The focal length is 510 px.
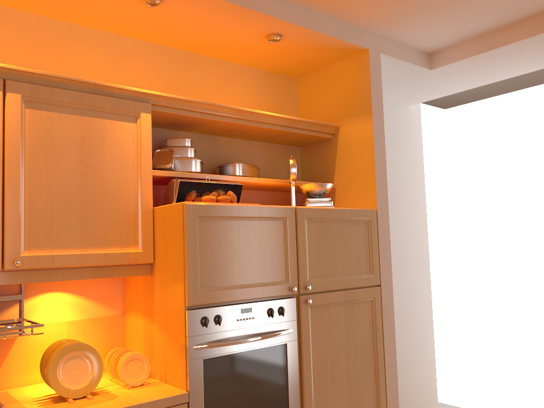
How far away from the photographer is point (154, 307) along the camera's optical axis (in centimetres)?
222

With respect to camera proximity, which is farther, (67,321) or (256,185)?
(256,185)

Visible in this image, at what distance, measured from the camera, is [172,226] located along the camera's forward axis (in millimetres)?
2116

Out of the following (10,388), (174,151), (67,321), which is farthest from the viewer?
(174,151)

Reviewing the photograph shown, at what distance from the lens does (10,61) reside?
7.35 feet

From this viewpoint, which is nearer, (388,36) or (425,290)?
(388,36)

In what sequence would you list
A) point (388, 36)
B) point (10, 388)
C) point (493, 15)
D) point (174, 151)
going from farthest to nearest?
1. point (388, 36)
2. point (493, 15)
3. point (174, 151)
4. point (10, 388)

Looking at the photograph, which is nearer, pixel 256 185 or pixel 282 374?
pixel 282 374

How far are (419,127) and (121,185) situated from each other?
2.77 metres

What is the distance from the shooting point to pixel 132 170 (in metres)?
2.21

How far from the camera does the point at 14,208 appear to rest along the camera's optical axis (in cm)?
189

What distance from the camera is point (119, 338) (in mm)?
2435

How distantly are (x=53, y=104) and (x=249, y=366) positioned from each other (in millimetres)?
1341

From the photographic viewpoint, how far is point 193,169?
2498mm

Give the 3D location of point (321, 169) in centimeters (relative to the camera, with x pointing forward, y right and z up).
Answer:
(315, 31, 21)

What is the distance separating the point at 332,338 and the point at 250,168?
38.6 inches

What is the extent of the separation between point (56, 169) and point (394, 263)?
2.59 m

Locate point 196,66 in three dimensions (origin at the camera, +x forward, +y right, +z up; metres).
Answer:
(2.85, -0.42, 0.77)

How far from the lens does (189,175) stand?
95.0 inches

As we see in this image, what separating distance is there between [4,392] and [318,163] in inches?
80.1

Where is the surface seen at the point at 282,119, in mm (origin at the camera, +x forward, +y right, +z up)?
(2777, 58, 462)

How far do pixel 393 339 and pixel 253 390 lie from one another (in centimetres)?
97

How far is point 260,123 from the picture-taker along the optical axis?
2.72m
